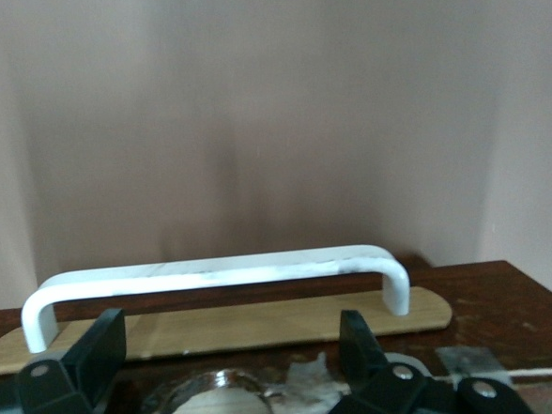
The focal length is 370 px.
Q1. How far must the end effector travel sideways and vertically to aim directly at the white loop handle, in millimeters? A rough figure will do.
A1. 23 millimeters to the left and 23 millimeters up

Q2. how far away is the white loop handle from the camera in this shot
Measure in millimeters. A rough figure will do.
A2. roughly 171 millimeters

